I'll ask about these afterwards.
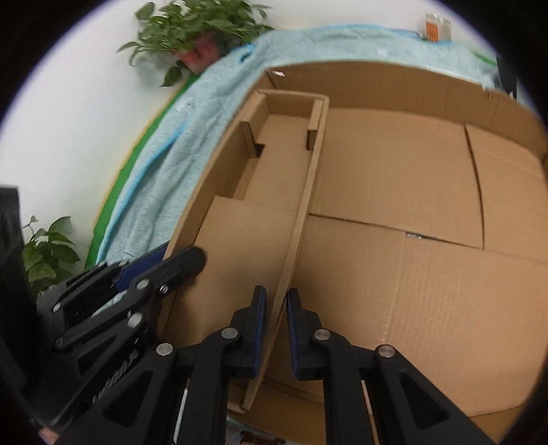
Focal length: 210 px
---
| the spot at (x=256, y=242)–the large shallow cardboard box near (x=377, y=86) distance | 247 millimetres |
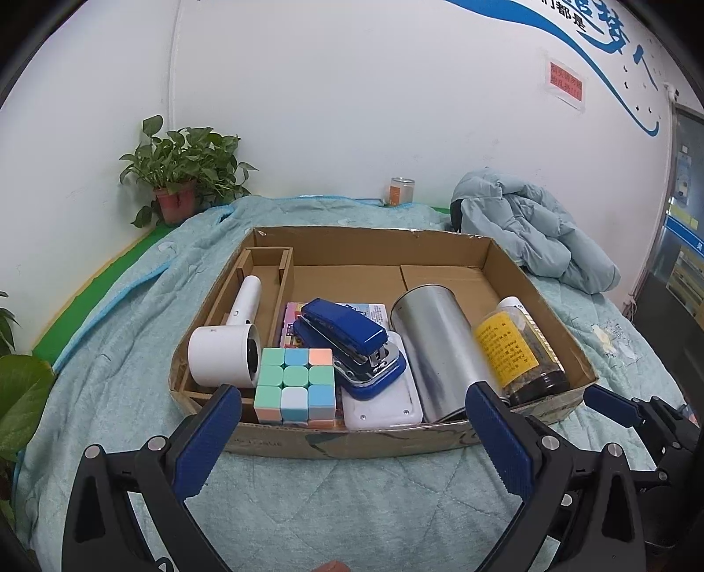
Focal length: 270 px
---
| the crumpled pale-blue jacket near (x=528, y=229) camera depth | 509 millimetres |
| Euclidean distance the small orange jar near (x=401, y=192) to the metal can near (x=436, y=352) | 758 millimetres |
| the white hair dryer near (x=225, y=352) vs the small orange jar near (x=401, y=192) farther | the small orange jar |
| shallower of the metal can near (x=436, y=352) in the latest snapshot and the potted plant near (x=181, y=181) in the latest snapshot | the metal can |
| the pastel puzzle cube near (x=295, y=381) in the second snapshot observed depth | 186 millimetres |
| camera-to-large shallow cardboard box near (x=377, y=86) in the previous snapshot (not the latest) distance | 194 millimetres |
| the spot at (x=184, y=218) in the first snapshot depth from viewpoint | 148 millimetres |
